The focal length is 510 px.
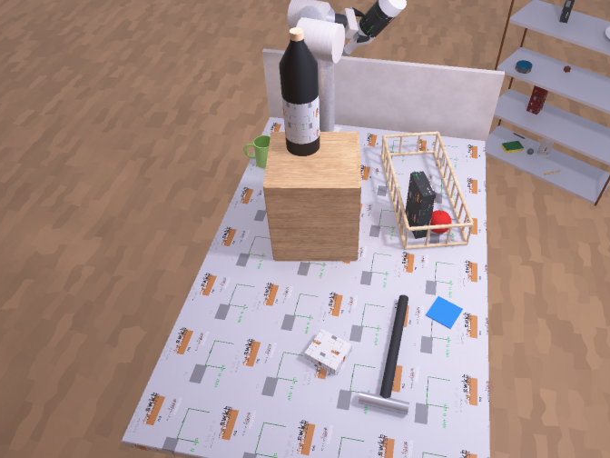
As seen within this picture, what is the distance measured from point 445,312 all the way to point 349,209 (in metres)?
0.36

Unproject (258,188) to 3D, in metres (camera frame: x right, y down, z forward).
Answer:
(-0.148, -0.128, 1.646)

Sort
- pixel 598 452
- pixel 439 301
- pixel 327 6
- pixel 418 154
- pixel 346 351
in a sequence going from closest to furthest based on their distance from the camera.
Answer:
pixel 346 351 < pixel 439 301 < pixel 327 6 < pixel 418 154 < pixel 598 452

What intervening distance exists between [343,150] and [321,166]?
84 millimetres

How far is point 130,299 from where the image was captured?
2533mm

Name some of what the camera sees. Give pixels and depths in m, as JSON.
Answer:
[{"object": "bottle", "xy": [300, 96], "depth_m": 1.182}, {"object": "box", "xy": [419, 203], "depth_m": 1.380}, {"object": "mug", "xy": [260, 150], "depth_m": 1.656}]

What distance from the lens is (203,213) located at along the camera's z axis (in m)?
2.91

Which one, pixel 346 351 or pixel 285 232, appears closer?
pixel 346 351

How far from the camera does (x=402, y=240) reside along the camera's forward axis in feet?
4.78

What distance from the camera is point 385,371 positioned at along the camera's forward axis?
118.2cm

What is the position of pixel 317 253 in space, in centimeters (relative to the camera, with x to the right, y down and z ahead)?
(3.4, 6.9, 141.3)

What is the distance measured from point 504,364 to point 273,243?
4.487 feet

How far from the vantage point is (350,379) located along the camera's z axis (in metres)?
1.19

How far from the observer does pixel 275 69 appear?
1786mm

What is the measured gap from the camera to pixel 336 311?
4.338 ft

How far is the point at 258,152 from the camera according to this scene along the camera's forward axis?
166.5 centimetres

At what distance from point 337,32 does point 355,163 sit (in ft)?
1.07

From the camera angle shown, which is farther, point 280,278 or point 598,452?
point 598,452
